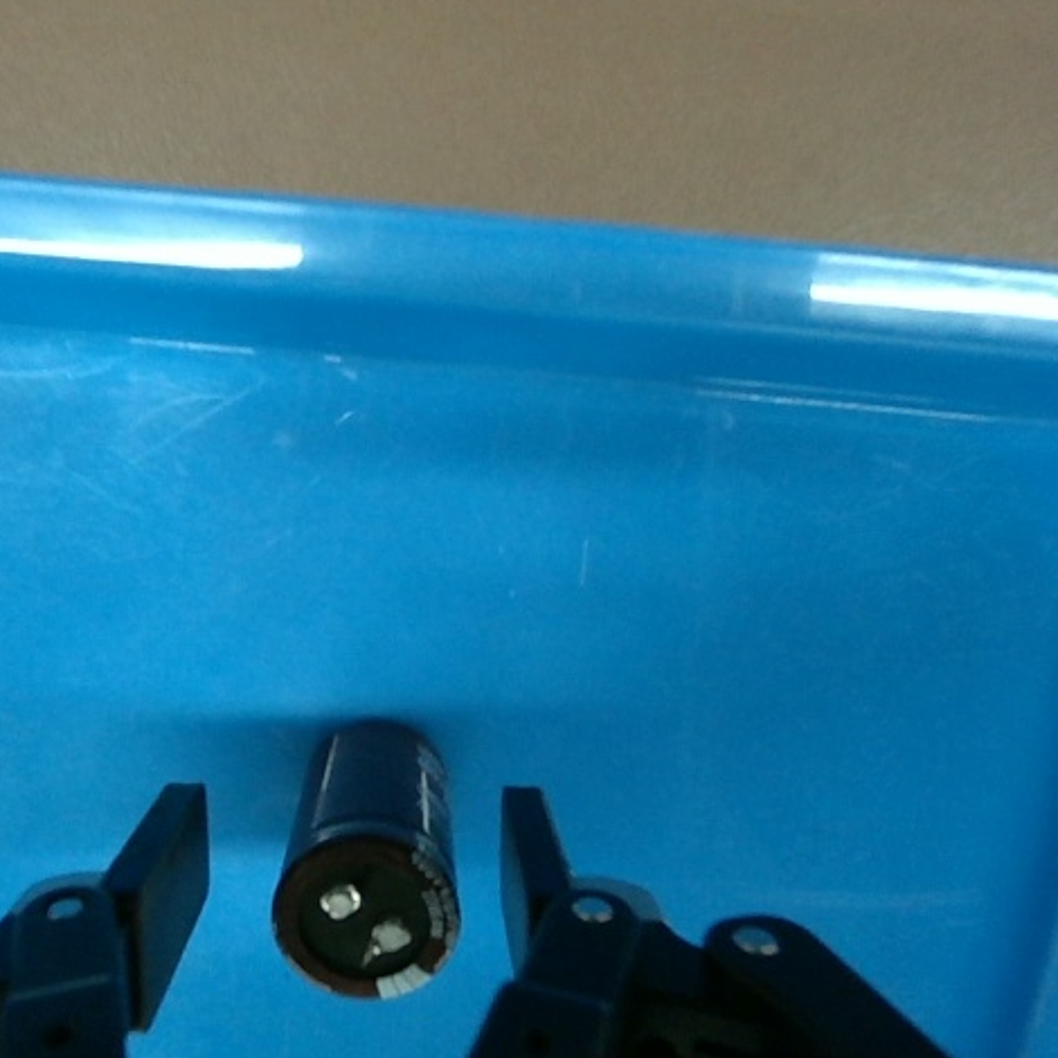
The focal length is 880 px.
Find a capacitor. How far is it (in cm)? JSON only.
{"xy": [365, 879], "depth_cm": 13.5}
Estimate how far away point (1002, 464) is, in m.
0.168
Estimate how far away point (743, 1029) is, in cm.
10.0
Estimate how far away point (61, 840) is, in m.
0.186
